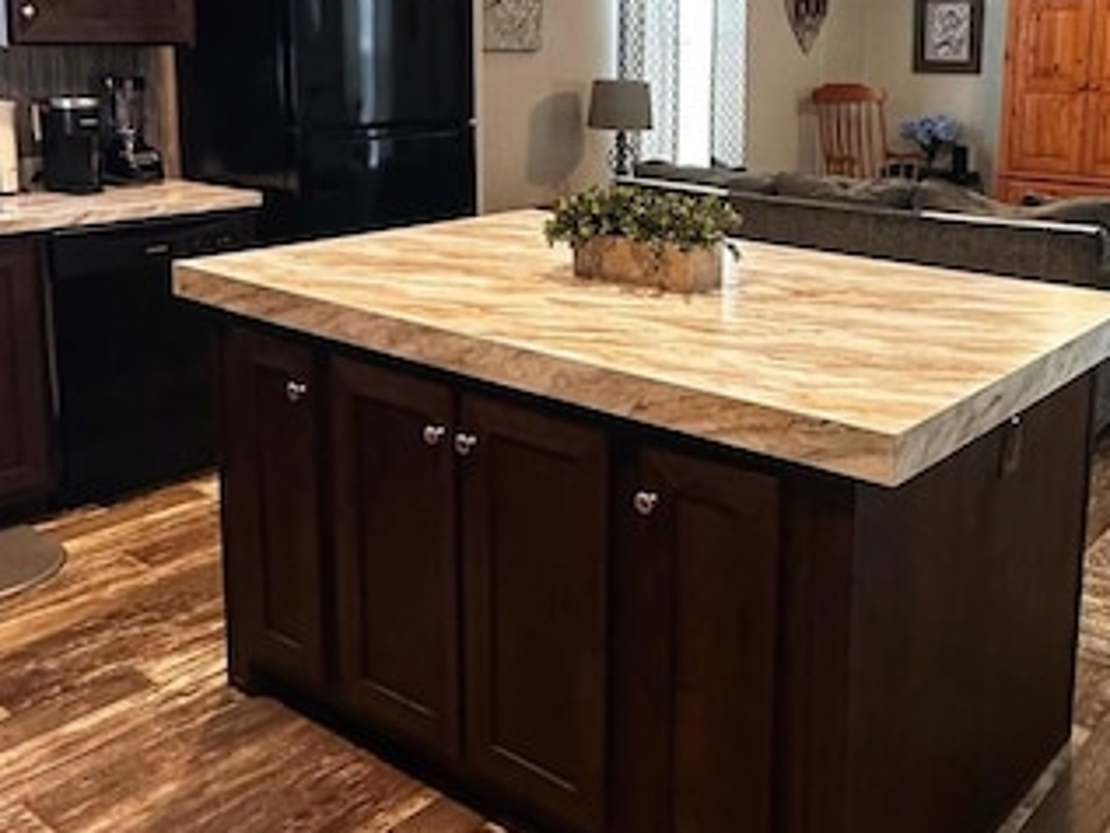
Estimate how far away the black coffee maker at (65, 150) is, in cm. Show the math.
Edges: (69, 96), (69, 194)
Real size ≈ 31.3 cm
Size in pixels = 194 − 96 = 98 px
Focal length ≈ 1270 px
Depth = focal length × real size / size in pixels = 1270 × 31.3 / 98 = 405.6 cm
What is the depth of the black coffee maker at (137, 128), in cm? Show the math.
Edges: (127, 75), (137, 182)
Real size ≈ 36.7 cm
Size in pixels = √((137 − 127)² + (182 − 75)²) = 107 px
Depth = focal length × real size / size in pixels = 1270 × 36.7 / 107 = 435.6 cm
